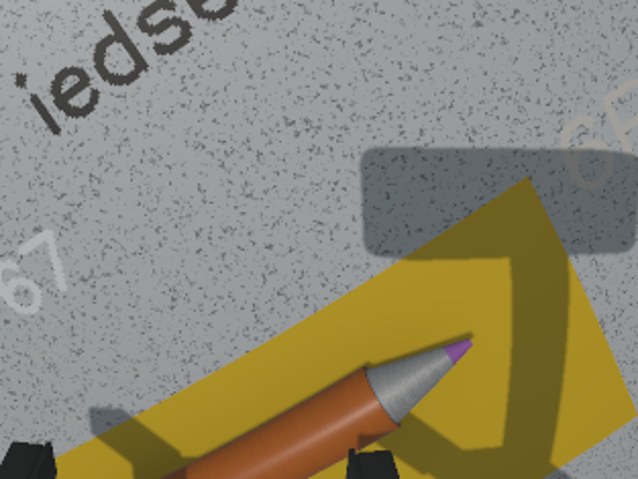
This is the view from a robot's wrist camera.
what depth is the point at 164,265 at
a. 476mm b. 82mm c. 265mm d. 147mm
d

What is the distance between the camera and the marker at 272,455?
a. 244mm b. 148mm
b

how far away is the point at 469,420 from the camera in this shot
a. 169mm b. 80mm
a

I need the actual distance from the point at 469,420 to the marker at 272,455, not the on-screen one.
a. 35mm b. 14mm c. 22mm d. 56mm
d

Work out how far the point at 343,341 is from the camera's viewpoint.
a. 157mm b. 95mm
a

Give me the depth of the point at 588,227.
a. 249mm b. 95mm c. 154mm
c

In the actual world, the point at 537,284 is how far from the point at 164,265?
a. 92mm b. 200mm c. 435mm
a

